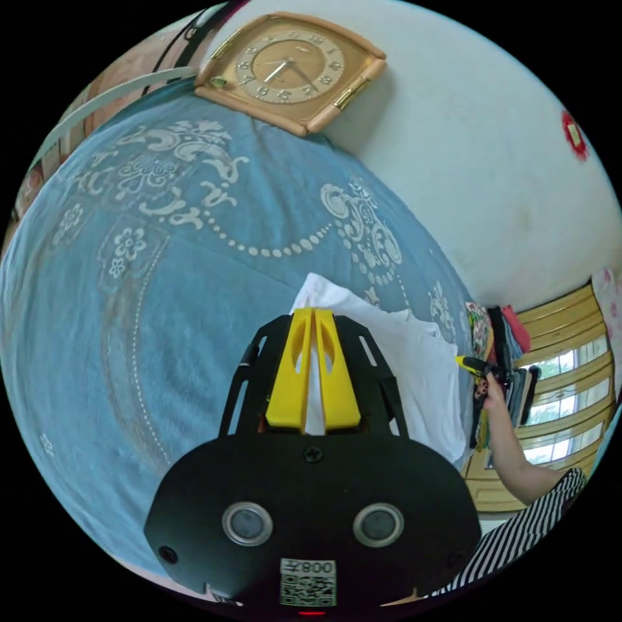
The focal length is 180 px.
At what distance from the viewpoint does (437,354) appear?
46.1 cm

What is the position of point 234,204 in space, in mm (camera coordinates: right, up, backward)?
(-117, 164, -223)

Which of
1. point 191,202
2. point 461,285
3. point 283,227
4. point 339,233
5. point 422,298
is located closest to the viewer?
point 191,202

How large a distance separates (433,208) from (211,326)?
980 mm

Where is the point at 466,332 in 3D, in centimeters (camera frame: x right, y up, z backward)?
(83.4, -9.2, -78.6)

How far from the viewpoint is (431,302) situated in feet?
1.748

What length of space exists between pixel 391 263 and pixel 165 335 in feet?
1.547

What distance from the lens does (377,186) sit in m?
0.540

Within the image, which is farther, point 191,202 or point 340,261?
point 340,261

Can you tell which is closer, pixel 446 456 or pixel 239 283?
pixel 239 283

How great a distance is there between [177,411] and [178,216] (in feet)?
0.750

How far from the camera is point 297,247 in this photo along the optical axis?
0.267m

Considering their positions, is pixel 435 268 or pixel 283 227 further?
pixel 435 268

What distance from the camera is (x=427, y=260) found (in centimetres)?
61.7

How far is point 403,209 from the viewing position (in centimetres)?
62.0

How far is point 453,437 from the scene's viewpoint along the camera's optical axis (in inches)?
16.98

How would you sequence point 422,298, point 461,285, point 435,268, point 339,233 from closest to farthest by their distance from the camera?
point 339,233 → point 422,298 → point 435,268 → point 461,285

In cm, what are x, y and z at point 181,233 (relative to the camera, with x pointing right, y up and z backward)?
(-16.3, 10.1, -17.4)

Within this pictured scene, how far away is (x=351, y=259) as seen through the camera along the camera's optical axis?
0.334 meters

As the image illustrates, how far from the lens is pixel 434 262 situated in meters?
0.667

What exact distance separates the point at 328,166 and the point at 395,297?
393 mm

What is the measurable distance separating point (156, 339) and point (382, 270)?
423 millimetres

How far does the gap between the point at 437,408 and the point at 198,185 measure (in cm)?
72.7
